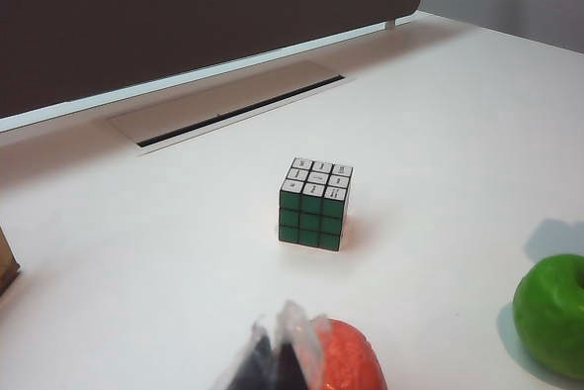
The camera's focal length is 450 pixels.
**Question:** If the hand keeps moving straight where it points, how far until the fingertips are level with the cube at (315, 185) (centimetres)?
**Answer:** 27.3

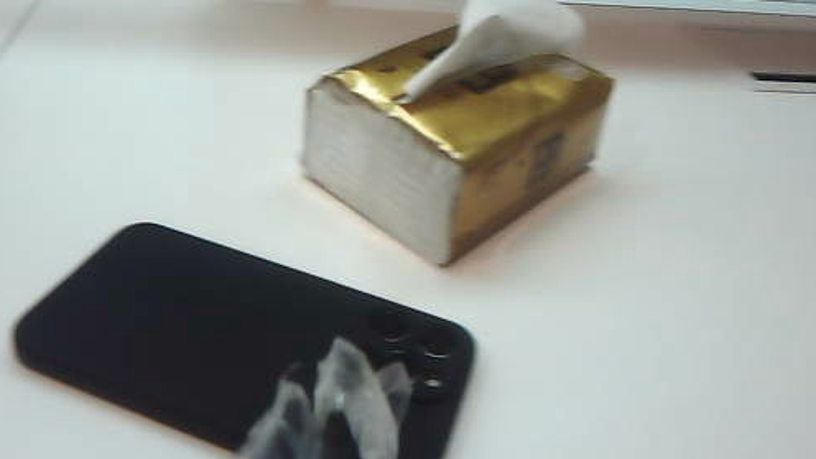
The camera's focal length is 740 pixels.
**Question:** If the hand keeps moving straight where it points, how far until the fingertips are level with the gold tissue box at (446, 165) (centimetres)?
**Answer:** 20.4

